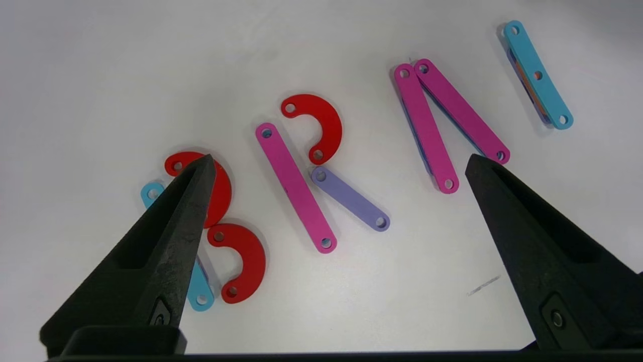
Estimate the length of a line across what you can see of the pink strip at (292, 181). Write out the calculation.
Real size ≈ 13.1 cm
Opposite edges: (261, 124), (330, 251)
Size in pixels = √((330 − 261)² + (251 − 124)²) = 145 px
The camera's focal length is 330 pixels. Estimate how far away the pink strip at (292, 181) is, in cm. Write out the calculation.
Distance = focal length × real size / size in pixels = 330 × 13.1 / 145 = 29.8 cm
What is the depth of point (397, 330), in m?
0.305
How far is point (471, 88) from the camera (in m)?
0.322
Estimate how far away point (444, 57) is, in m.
0.321
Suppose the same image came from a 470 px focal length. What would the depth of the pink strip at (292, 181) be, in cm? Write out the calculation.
Distance = focal length × real size / size in pixels = 470 × 13.1 / 145 = 42.5 cm
